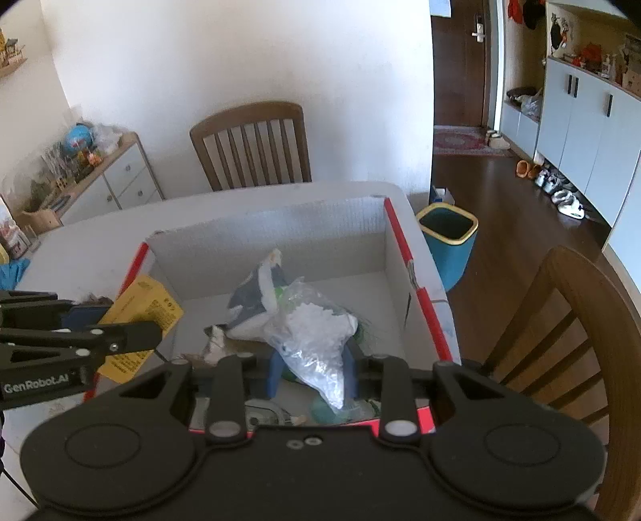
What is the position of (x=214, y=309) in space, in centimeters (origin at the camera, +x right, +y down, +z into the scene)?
(-12.6, 4.6, 36.0)

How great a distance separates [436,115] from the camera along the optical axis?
93.72 inches

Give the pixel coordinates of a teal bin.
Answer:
[449,237]

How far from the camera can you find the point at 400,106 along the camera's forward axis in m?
1.02

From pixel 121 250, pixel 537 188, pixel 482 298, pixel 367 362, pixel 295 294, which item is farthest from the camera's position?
pixel 537 188

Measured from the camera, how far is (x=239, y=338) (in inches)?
10.19

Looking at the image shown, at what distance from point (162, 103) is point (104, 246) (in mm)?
834

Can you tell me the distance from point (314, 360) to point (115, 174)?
48.99 inches

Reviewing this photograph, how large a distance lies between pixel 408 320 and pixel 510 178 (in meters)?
2.21

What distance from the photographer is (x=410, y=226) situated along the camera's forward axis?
42.3cm

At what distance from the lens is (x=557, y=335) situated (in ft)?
1.13

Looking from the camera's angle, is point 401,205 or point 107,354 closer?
point 107,354

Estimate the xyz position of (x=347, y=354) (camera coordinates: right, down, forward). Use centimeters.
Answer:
(1.3, 3.3, 12.0)

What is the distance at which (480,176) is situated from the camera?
185.1 centimetres

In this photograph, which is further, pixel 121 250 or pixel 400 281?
pixel 121 250

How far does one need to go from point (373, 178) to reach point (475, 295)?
2.293 feet

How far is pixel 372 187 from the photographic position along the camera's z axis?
1.661 feet

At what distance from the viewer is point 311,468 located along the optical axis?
1.83 inches
